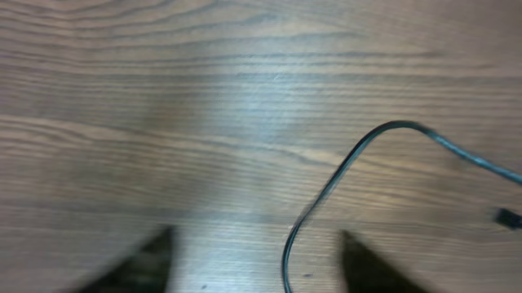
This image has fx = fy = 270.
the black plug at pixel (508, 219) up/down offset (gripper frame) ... 0.156 m down
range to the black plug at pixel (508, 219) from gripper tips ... 0.395 m
